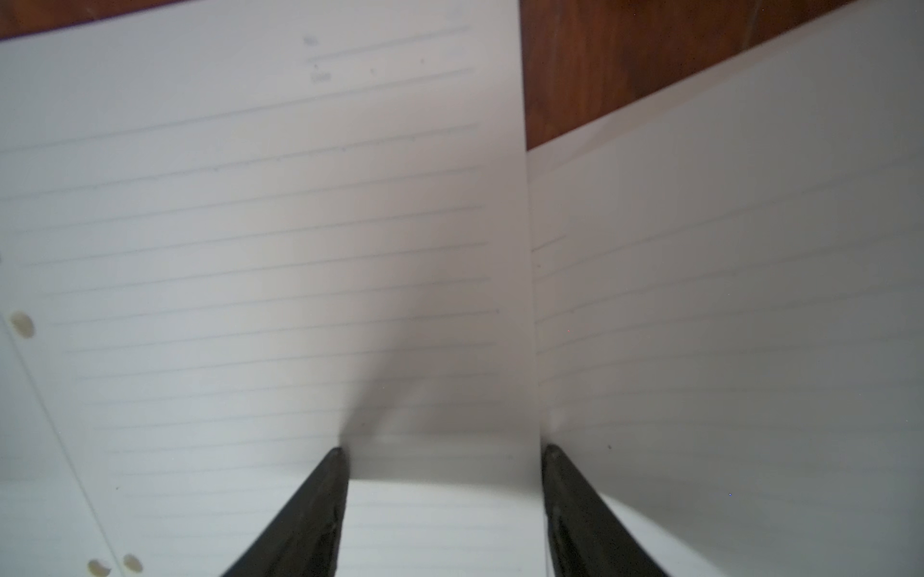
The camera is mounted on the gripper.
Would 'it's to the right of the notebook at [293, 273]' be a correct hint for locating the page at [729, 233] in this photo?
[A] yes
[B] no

A

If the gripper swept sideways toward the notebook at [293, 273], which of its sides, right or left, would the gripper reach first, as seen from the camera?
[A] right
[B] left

A

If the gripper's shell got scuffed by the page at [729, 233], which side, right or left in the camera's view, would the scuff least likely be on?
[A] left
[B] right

A

